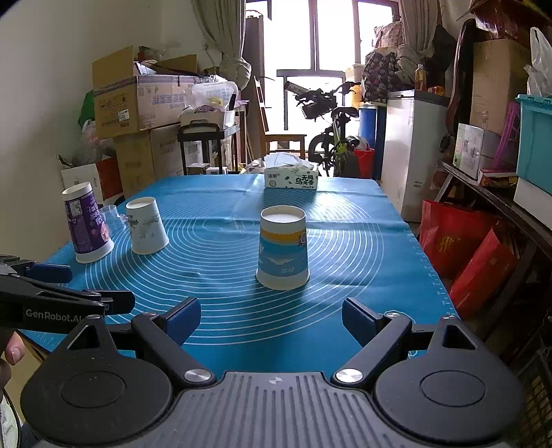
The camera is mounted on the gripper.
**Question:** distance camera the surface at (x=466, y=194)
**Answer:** About 102.2 cm

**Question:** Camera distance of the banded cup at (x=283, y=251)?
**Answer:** About 28.9 cm

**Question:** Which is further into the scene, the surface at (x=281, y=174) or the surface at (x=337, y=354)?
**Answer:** The surface at (x=281, y=174)

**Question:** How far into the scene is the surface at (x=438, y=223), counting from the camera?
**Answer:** About 95.5 cm

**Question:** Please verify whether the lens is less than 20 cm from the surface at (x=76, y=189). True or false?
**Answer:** False

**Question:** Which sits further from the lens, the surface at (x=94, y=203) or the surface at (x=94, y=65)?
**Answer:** The surface at (x=94, y=65)

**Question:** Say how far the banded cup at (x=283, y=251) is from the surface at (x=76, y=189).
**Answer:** About 37.2 cm

